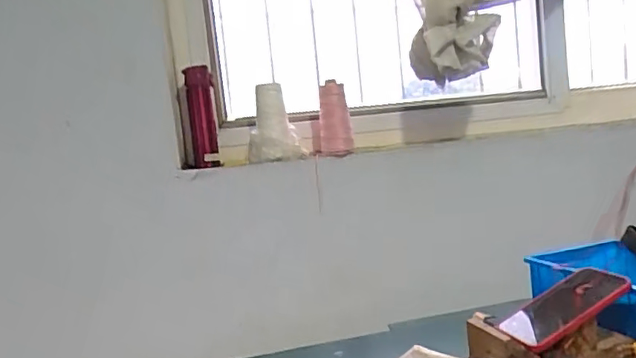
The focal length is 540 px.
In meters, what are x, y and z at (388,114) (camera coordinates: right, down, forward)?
(0.166, -0.150, 1.261)

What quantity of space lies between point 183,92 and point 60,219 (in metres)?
0.53

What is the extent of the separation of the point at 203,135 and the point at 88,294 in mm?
490

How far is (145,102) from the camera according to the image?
3.931 feet

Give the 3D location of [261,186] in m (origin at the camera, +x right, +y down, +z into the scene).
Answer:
(-0.120, 0.016, 1.148)

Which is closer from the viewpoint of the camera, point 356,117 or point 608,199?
point 356,117

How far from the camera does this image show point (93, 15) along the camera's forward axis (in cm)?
124.6

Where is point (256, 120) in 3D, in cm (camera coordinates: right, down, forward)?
(-13.3, -12.8, 118.7)

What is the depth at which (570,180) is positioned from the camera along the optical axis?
1396mm

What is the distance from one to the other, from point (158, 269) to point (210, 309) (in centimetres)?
14.9

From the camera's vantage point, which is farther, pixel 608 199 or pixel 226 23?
pixel 608 199

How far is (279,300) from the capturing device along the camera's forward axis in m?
1.18

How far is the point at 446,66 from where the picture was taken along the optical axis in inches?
43.80

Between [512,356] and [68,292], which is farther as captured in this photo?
[68,292]

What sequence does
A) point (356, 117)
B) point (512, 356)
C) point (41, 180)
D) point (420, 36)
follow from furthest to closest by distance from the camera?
point (41, 180), point (356, 117), point (420, 36), point (512, 356)

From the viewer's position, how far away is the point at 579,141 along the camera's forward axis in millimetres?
1317

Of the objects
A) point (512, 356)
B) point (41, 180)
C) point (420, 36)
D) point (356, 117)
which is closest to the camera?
point (512, 356)

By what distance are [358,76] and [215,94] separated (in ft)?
1.48

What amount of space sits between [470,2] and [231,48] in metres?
0.55

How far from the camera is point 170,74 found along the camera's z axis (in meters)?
1.14

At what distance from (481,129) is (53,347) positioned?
1.14m

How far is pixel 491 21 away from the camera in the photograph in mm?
1139

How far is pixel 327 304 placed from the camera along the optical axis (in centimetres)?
117.0
